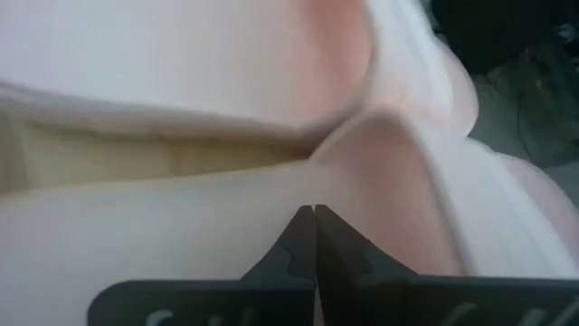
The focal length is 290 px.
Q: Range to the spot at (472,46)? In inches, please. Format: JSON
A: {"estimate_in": 71.4}
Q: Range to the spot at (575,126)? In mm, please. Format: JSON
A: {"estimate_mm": 2155}
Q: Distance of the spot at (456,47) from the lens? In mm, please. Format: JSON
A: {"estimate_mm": 1873}
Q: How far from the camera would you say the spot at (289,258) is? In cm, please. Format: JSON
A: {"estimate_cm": 6.6}
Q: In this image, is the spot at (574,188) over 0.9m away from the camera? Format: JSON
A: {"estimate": true}
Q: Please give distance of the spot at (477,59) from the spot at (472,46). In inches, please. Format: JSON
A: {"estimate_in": 3.4}
